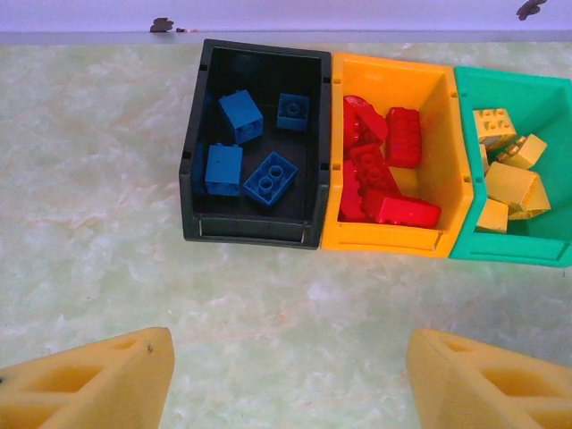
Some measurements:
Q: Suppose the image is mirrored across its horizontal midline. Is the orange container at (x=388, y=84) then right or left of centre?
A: right
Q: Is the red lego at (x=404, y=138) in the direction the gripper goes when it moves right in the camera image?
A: yes
